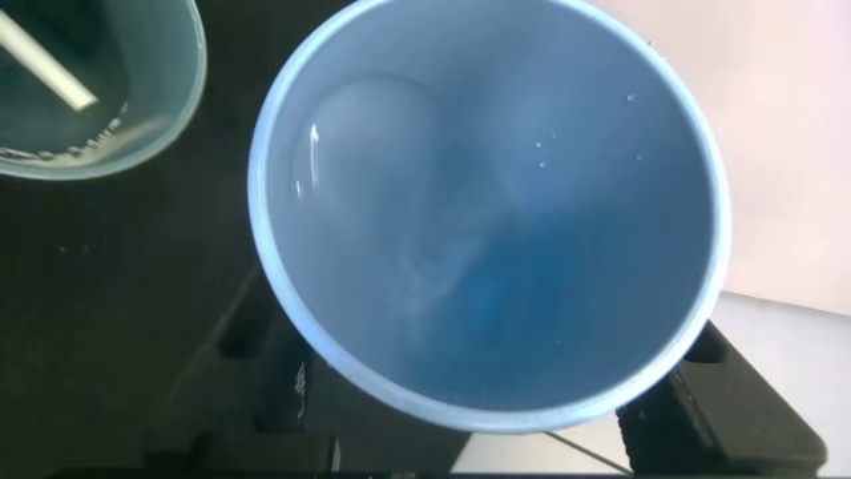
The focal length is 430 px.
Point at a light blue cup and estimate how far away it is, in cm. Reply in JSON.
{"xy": [492, 212], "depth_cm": 13.1}
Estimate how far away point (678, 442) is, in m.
0.07
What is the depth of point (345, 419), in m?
0.32
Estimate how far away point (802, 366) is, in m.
0.41
